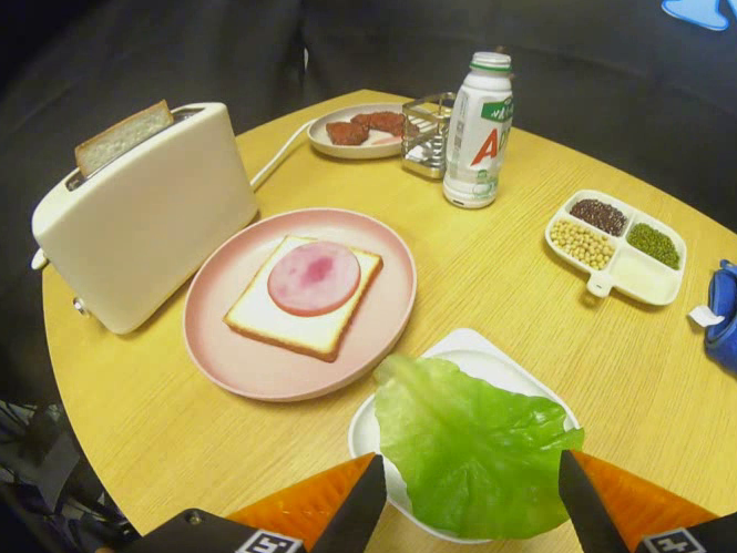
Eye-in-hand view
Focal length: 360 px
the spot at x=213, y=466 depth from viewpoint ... 0.244 m
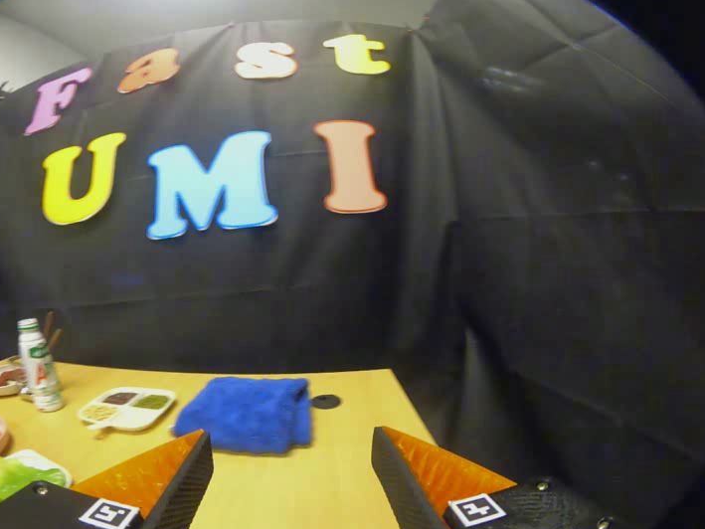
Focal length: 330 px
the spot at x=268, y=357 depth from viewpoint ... 0.663 m
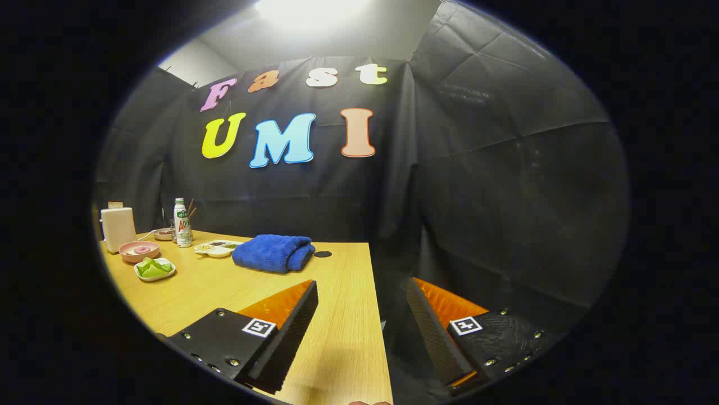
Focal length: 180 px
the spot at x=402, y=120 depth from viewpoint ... 0.688 m
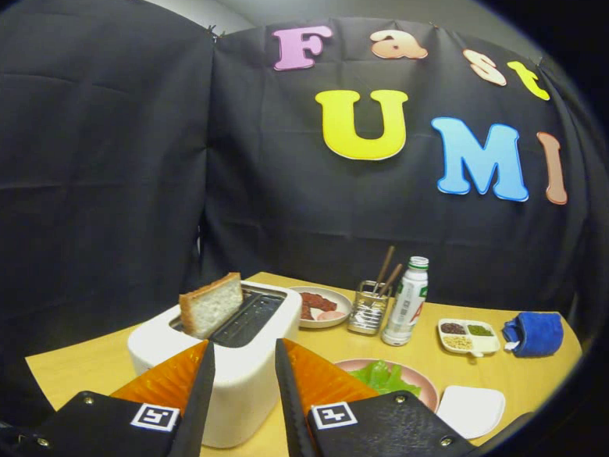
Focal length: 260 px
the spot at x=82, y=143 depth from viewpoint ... 0.503 m
